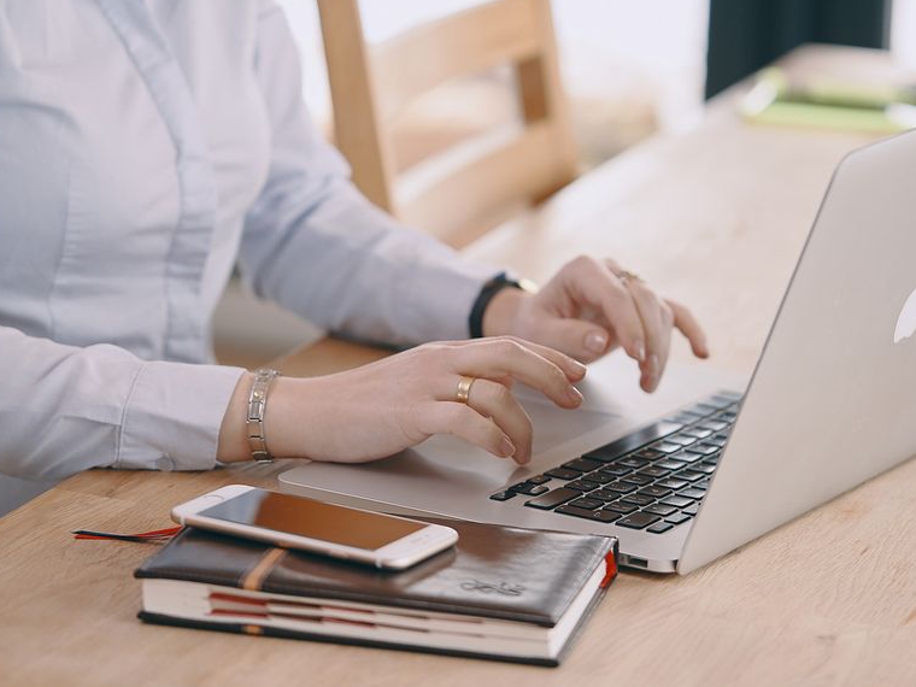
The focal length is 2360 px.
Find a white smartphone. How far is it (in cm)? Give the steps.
Position in the image: (313, 526)
Opposite edges: (175, 508), (450, 545)
Span in pixels = √((450 - 175)² + (545 - 508)²) = 277 px
True span ≈ 11.9 cm
Distance from the camera = focal length · true span / span in pixels = 2360 · 11.9 / 277 = 101.4 cm
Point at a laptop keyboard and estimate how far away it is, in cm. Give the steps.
Position in the image: (640, 471)
Opposite edges: (493, 498), (733, 426)
Span in pixels = √((733 - 493)² + (498 - 426)²) = 251 px
True span ≈ 12.1 cm
Distance from the camera = focal length · true span / span in pixels = 2360 · 12.1 / 251 = 113.8 cm
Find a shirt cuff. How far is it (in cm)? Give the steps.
Position in the image: (175, 417)
Opposite edges: (124, 468), (225, 365)
Span in pixels = √((225 - 124)² + (468 - 365)²) = 144 px
True span ≈ 7.0 cm
Distance from the camera = focal length · true span / span in pixels = 2360 · 7.0 / 144 = 114.7 cm
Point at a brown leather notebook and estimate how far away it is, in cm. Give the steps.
Position in the image: (388, 606)
Opposite edges: (146, 588), (602, 593)
Span in pixels = √((602 - 146)² + (593 - 588)²) = 456 px
True span ≈ 19.0 cm
Distance from the camera = focal length · true span / span in pixels = 2360 · 19.0 / 456 = 98.3 cm
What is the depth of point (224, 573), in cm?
98.5
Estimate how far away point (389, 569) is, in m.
0.99
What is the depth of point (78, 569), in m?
1.05
